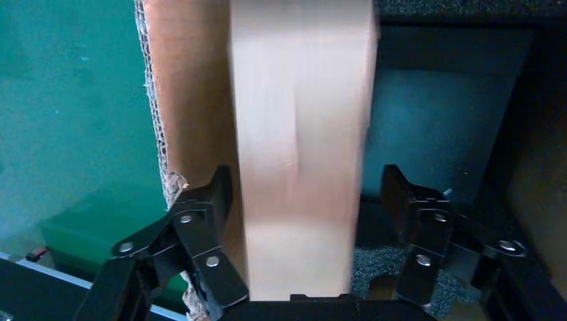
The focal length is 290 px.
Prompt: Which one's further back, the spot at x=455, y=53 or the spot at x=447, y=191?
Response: The spot at x=447, y=191.

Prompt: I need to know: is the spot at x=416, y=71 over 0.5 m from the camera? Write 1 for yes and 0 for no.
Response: 0

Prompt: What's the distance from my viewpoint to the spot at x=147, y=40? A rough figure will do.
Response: Roughly 0.12 m.

